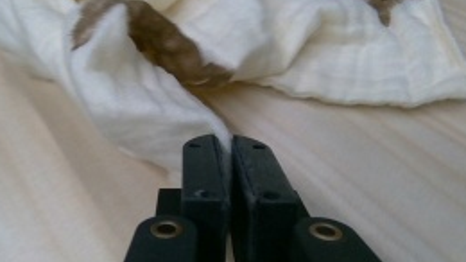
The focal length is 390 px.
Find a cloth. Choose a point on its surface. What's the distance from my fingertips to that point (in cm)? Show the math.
Where the fingertips would meet: at (214, 160), depth ~ 11.2 cm
Cloth: at (208, 22), depth ~ 16.7 cm
Forward = object depth - fingertip depth = 16.7 - 11.2 = 5.5 cm
Right of the fingertips ~ 0.2 cm
Down from the fingertips ~ -5.6 cm
Distance = sqrt(forward**2 + right**2 + down**2) = sqrt(5.5**2 + 0.2**2 + (-5.6)**2) = 7.9 cm
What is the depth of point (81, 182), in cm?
16.0
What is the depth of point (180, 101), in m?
0.133
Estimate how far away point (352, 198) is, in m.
0.138
